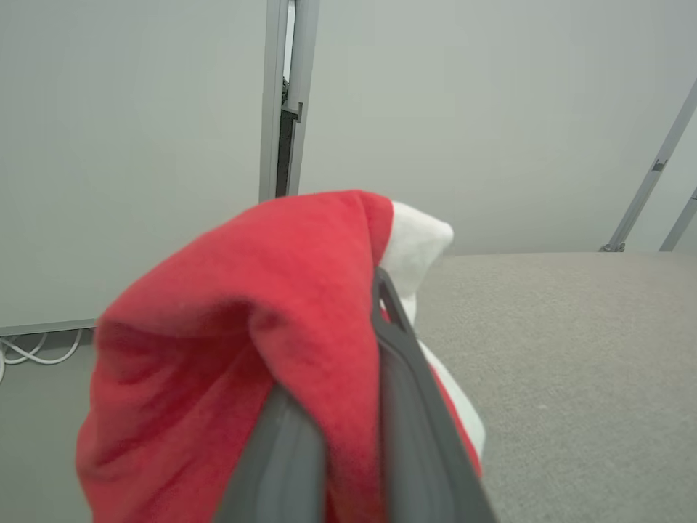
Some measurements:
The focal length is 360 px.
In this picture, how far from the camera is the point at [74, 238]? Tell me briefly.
Estimated at 59.0 centimetres.
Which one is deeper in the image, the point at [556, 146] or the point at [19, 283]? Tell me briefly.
The point at [556, 146] is farther.
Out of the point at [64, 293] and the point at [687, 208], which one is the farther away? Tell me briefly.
The more distant is the point at [687, 208].
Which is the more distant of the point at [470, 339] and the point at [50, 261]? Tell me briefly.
That would be the point at [50, 261].
